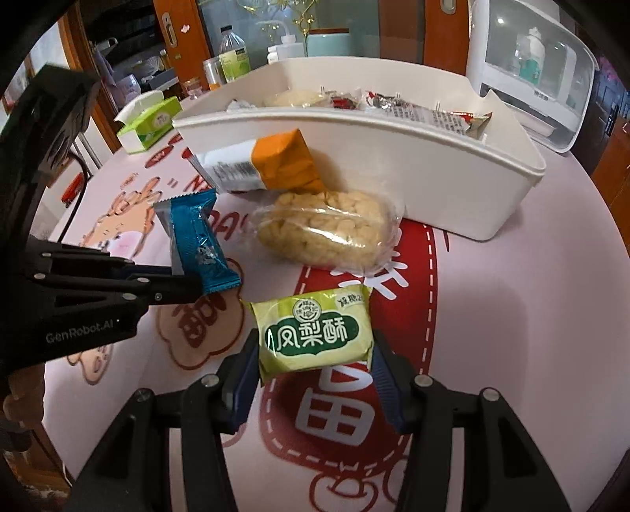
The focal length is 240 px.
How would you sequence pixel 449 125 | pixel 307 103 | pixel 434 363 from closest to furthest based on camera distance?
pixel 434 363 → pixel 449 125 → pixel 307 103

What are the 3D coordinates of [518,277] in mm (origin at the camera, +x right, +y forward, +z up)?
(167, 146, -5)

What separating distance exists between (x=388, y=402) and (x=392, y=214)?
0.133m

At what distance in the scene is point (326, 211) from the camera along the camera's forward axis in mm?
157

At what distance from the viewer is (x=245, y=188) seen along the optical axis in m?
0.179

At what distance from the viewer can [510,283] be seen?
145 mm

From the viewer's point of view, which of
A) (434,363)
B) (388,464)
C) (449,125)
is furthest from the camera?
(449,125)

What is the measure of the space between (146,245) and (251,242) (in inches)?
4.91

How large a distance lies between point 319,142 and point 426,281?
120mm

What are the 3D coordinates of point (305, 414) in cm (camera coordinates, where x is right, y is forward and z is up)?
(-0.6, 12.1, -8.2)

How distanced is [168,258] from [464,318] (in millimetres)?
246

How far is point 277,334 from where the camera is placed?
109 millimetres

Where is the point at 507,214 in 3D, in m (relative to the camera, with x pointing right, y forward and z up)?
(0.137, 0.128, 0.041)

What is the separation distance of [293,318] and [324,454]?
0.083m

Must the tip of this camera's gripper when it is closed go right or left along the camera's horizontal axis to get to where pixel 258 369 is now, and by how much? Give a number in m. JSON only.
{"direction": "left", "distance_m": 0.027}

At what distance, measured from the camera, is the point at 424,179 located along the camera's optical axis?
0.138m

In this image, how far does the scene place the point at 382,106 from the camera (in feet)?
0.792

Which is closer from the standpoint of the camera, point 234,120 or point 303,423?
point 303,423

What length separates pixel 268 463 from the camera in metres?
0.106

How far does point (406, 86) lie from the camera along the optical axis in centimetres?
24.8

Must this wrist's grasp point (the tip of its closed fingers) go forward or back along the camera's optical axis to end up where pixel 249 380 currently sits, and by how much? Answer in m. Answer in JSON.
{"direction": "back", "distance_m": 0.044}

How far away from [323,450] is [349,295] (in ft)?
0.298

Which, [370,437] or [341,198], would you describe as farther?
[341,198]

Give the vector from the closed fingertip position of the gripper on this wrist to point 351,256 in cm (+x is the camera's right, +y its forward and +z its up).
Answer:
(2.1, 1.8, 4.5)

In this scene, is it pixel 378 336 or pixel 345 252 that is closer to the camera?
pixel 378 336

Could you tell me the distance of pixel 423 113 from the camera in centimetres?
16.0

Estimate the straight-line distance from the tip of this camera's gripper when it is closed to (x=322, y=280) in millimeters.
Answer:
47
